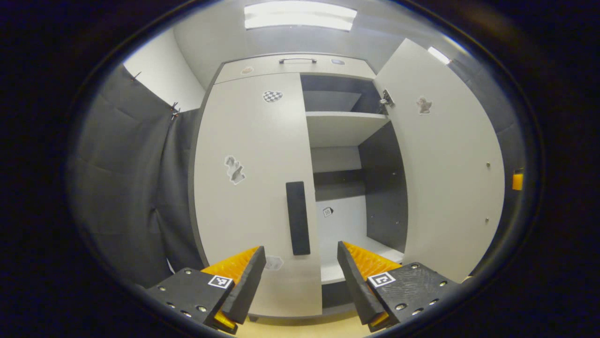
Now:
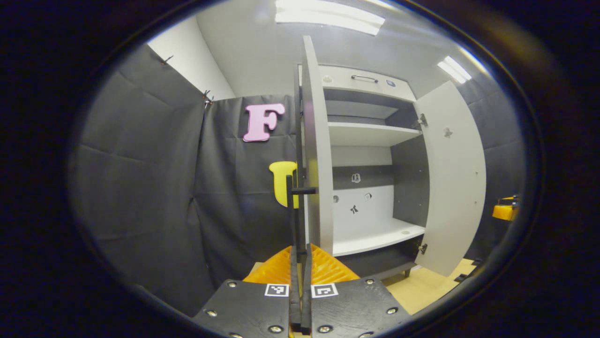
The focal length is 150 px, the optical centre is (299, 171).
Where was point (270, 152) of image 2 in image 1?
hidden
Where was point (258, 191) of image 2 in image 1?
hidden
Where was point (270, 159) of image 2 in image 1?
hidden
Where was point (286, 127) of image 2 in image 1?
hidden
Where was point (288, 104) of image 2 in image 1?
hidden
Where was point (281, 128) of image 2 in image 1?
hidden
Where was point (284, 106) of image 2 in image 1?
hidden
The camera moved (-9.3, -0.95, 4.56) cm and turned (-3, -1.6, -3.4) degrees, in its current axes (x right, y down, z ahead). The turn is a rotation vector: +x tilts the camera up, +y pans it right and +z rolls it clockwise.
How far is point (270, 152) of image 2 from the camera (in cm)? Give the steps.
Match in image 1: hidden, so can't triangulate
Depth ≈ 39.1 cm
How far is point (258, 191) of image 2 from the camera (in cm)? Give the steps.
Match in image 1: hidden, so can't triangulate
Depth ≈ 38.0 cm
